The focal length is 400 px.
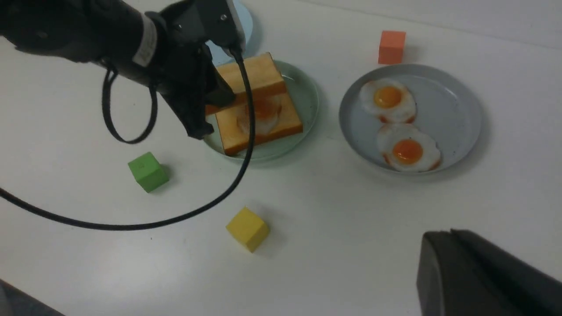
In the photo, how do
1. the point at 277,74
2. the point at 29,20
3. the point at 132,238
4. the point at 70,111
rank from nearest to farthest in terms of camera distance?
the point at 29,20, the point at 132,238, the point at 277,74, the point at 70,111

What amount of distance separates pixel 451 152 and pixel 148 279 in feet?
1.385

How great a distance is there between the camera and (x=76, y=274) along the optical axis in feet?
1.682

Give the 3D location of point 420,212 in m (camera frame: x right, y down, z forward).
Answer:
(0.163, 0.058, 0.496)

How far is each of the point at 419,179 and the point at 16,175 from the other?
0.590 m

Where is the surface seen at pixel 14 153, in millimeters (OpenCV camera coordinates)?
(-435, -18, 631)

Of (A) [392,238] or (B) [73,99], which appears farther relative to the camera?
(B) [73,99]

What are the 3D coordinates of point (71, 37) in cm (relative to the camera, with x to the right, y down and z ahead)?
(-15.3, -9.0, 28.2)

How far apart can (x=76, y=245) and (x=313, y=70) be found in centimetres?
42.7

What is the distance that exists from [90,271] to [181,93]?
28.3 centimetres

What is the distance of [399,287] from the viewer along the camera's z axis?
17.86 inches

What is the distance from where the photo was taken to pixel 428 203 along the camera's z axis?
0.501 metres

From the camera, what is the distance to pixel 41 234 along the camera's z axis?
549mm

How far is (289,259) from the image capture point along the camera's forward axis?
48.7 cm

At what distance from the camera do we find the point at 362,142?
55.5cm

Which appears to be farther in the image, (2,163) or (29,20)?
(2,163)

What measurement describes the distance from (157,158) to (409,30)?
1.481 ft

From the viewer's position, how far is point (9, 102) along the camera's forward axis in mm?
693

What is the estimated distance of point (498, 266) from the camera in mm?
90

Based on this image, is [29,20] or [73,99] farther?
[73,99]

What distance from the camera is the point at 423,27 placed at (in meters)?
0.658

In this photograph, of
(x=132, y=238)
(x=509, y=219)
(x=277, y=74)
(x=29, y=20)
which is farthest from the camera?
(x=277, y=74)

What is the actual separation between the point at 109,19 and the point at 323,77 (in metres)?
0.379
